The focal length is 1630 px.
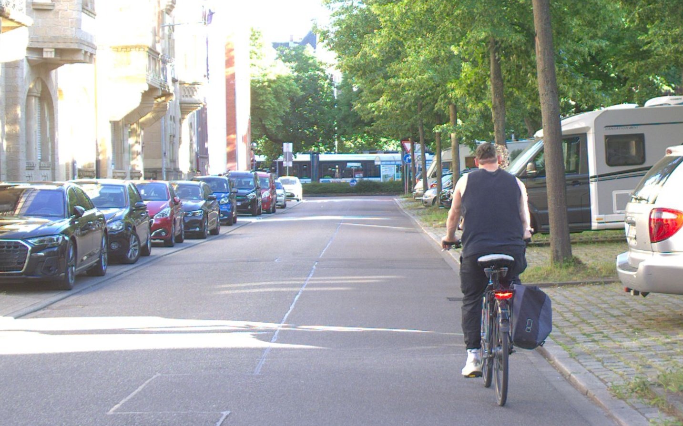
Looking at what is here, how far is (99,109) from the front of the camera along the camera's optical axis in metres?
47.1

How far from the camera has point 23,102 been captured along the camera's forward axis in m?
36.3

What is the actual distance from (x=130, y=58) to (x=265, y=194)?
15.8 meters

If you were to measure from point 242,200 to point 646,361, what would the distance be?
128 feet

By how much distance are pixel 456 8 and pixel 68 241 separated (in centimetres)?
1405

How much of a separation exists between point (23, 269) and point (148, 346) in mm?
8063

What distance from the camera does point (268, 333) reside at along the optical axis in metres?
15.2

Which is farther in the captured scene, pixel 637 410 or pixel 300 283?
pixel 300 283

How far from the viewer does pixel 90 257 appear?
2309 centimetres

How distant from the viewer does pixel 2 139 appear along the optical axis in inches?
1393

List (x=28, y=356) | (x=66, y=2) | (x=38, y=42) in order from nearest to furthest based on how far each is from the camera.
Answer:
1. (x=28, y=356)
2. (x=38, y=42)
3. (x=66, y=2)

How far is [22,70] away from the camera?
1430 inches

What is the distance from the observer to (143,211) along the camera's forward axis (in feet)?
95.1

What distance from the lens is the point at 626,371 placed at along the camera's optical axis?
1222cm

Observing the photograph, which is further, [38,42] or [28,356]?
[38,42]

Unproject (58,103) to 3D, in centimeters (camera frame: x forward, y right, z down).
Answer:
(4011, -691, -267)

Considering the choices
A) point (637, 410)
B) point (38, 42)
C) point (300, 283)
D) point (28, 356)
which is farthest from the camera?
point (38, 42)

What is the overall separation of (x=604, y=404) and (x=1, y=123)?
1041 inches

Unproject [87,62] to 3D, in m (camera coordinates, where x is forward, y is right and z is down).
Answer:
(44.22, -6.84, -4.05)

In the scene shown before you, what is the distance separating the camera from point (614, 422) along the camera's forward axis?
32.8ft

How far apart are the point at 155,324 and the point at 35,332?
46.6 inches

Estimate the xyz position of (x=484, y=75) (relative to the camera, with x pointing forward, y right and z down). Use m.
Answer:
(37.05, 3.24, -3.11)

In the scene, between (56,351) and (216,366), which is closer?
(216,366)
